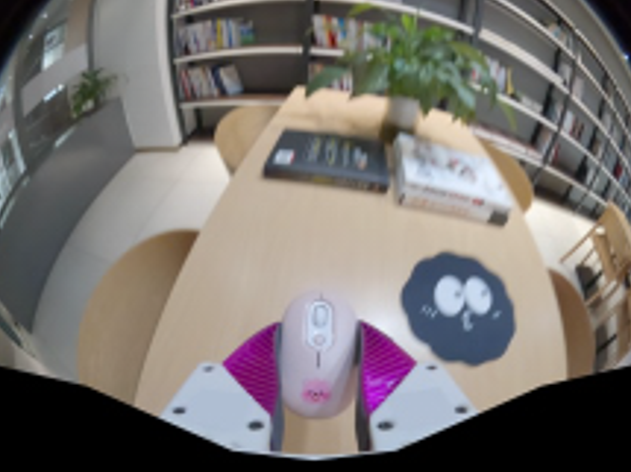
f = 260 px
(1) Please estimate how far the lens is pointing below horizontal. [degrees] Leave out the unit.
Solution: 49
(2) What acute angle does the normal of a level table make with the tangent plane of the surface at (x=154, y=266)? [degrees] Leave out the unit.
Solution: 21
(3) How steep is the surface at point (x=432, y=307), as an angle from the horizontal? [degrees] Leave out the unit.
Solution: 1
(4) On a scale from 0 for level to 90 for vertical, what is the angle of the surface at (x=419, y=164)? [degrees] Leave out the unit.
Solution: 1
